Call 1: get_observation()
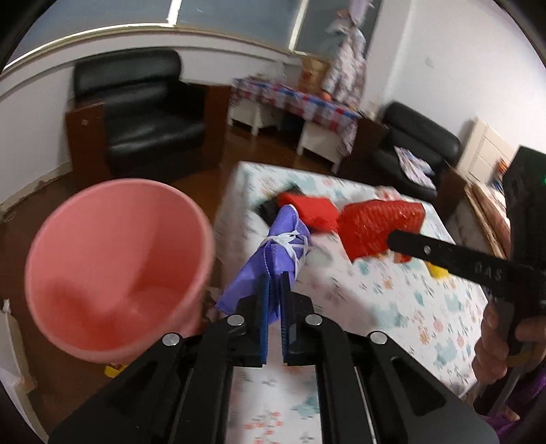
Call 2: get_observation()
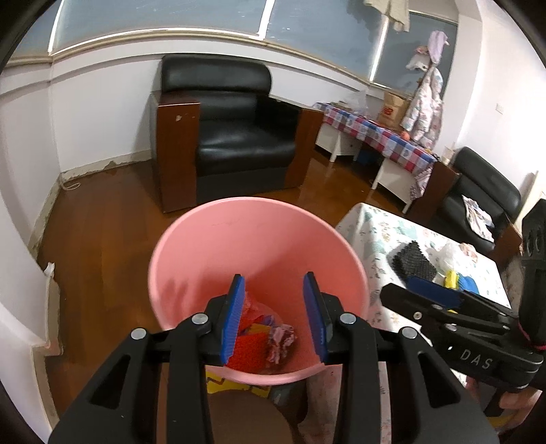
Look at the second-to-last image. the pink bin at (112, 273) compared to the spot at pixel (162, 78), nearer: the pink bin at (112, 273)
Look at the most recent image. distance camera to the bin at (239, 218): 292 mm
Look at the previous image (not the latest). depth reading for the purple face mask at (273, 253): 139 mm
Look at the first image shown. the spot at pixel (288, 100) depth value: 1514 mm
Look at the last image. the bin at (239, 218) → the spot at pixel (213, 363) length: 237 mm
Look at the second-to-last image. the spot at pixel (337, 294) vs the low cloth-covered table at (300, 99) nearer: the spot at pixel (337, 294)
